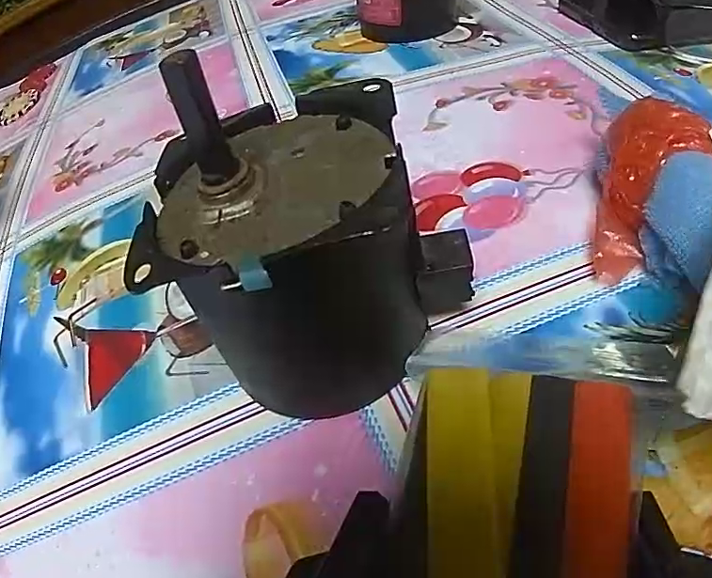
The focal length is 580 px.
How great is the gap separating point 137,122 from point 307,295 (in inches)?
9.48

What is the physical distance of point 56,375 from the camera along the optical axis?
185 millimetres

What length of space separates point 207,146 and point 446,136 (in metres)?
0.132

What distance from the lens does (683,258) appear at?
0.462 feet

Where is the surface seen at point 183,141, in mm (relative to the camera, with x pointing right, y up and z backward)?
(-46, 38, -143)

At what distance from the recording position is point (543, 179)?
0.199 meters

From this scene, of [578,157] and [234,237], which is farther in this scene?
[578,157]

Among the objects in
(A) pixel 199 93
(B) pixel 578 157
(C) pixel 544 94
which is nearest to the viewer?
(A) pixel 199 93

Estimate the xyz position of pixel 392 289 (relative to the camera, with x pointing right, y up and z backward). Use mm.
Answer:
(8, 0, -131)

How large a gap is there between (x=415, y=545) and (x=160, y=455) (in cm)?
8.4

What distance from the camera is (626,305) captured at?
0.154 m

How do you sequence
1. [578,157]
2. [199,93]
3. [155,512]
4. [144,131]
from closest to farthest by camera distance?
[199,93] → [155,512] → [578,157] → [144,131]

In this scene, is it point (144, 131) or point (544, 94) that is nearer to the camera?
point (544, 94)

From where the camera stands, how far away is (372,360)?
14.0cm

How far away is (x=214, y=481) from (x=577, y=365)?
10.2 cm

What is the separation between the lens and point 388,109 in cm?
13.4

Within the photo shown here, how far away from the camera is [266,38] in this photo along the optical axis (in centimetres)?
34.9

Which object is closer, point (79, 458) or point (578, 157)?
point (79, 458)

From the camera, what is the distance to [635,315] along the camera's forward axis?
0.496 feet

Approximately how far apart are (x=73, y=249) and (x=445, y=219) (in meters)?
0.161

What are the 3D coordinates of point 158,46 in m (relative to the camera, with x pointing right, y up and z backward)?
(-0.157, 0.181, -0.394)

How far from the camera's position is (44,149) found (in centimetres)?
31.9
